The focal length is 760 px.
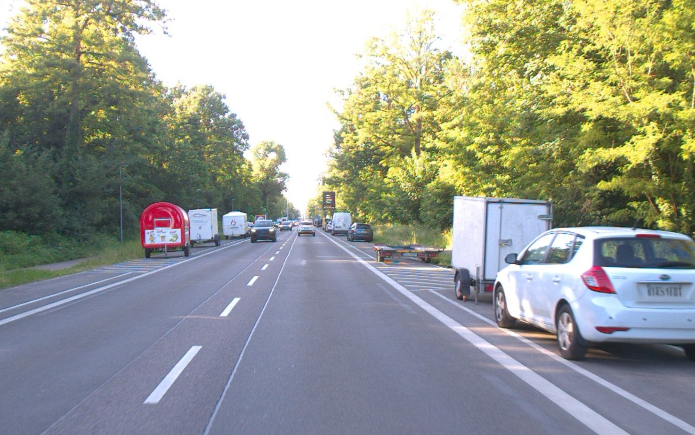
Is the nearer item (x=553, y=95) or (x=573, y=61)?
(x=553, y=95)

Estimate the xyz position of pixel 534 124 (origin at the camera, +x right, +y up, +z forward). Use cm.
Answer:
(759, 359, 3114)

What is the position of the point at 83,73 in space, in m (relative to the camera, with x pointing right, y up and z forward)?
(-13.64, 7.11, 38.87)

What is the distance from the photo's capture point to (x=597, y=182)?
3018 centimetres

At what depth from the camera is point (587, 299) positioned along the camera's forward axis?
859 centimetres

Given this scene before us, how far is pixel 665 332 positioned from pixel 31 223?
3365 centimetres

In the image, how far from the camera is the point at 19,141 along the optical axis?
44.2 m

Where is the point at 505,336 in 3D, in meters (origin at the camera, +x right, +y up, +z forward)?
(2.18, -1.57, 10.59)

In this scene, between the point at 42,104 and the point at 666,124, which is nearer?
the point at 666,124

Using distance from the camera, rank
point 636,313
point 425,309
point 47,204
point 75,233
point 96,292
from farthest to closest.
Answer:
point 75,233, point 47,204, point 96,292, point 425,309, point 636,313

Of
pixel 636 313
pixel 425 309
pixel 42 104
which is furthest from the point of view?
pixel 42 104

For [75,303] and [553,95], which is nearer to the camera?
[75,303]

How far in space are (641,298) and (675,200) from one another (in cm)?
1957

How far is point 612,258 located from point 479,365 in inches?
72.9

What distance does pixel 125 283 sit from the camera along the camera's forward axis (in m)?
20.3

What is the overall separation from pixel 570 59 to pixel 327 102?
45477 mm

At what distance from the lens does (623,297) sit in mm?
8423

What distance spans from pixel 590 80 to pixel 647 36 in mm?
2251

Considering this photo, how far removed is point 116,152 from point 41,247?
1204 centimetres

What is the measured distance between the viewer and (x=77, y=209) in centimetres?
4218

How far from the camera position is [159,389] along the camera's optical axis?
6.90 meters

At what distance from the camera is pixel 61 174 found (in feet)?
145

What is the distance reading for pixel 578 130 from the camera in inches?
1102
